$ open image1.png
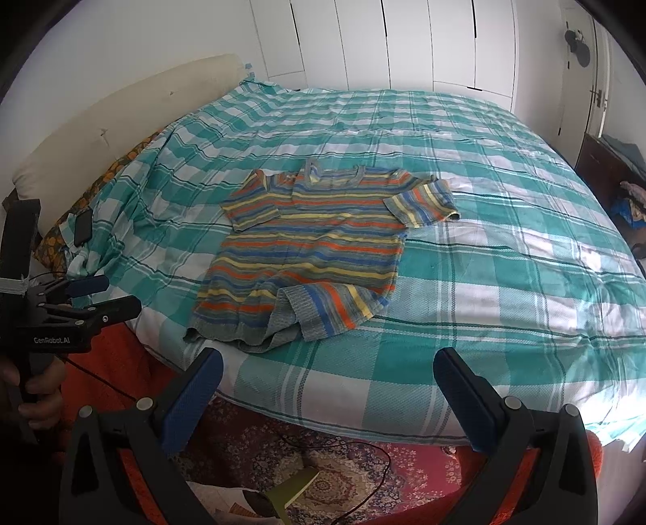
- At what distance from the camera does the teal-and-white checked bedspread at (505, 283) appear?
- 32.9 cm.
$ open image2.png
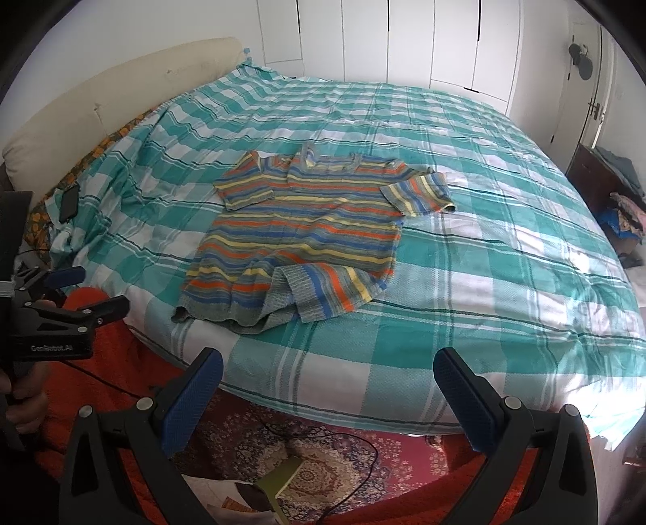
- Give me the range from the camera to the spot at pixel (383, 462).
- 54.7 cm.
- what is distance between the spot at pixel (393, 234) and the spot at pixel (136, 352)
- 51.1 cm.
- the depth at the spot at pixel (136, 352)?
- 34.3 cm.
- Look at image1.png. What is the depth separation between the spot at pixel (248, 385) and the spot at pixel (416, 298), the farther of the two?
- 4.8 cm.
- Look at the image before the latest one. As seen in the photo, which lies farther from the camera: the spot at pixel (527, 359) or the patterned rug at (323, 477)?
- The patterned rug at (323, 477).
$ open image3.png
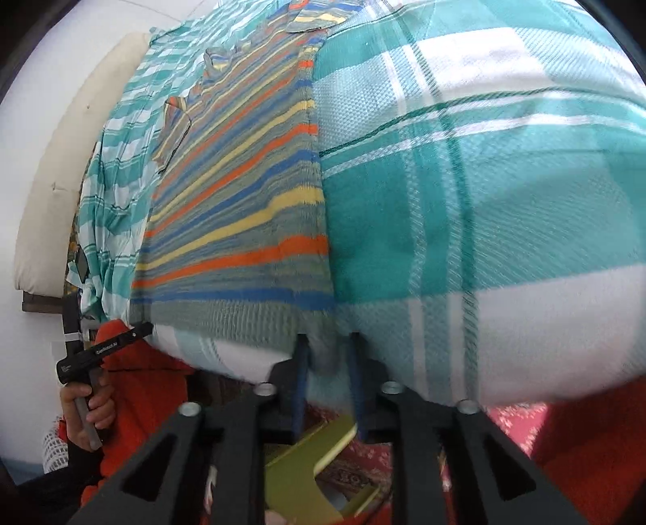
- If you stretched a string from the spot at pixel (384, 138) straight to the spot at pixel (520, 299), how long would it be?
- 10.5 cm.
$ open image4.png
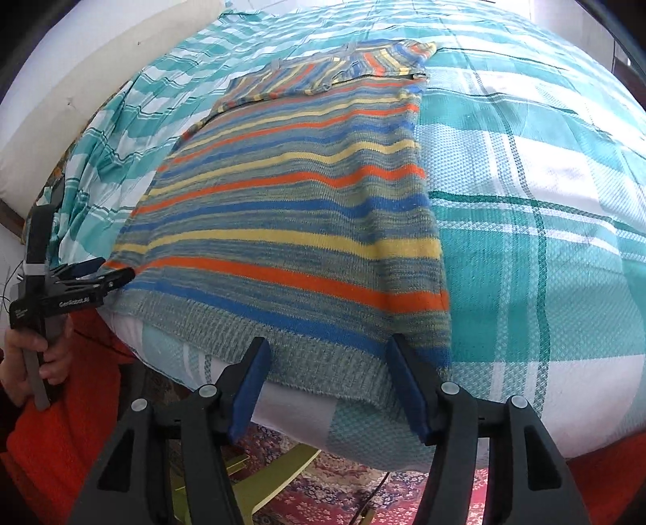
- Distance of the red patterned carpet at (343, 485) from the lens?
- 43.9 cm.
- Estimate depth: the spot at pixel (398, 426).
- 8.8 cm.
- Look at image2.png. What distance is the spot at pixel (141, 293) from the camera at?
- 33.8 cm.
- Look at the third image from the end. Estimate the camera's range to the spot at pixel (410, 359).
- 27.0 cm.
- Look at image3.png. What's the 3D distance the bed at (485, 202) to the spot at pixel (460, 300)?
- 4.3 cm.
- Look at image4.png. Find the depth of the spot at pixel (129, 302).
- 17.8 cm.
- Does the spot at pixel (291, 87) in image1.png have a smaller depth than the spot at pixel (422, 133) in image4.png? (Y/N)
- N.
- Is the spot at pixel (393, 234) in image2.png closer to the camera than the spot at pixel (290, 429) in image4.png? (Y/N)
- N.
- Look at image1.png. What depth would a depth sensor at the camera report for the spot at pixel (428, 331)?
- 30.5 cm.
